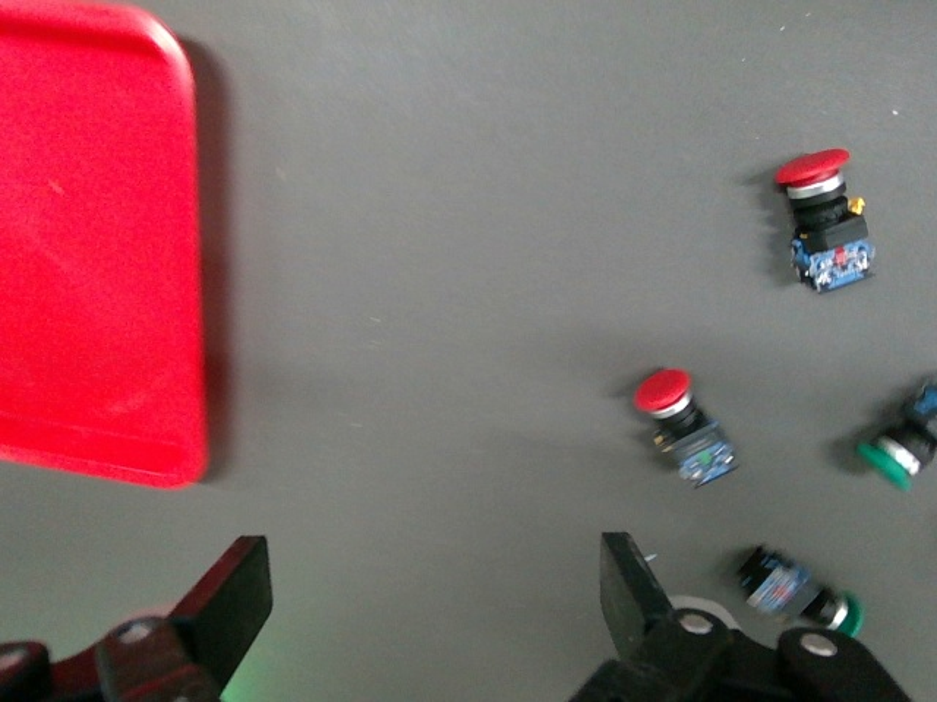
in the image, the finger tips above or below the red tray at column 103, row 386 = below
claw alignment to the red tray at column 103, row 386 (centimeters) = 28.6 to the left and 1.3 up
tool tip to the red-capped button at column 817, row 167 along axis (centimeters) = 16.8
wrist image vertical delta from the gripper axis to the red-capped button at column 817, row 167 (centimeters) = 15.5 up
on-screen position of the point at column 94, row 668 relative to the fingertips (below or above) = below
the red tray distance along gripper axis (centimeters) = 28.8
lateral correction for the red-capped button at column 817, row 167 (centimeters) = 20.4 to the right
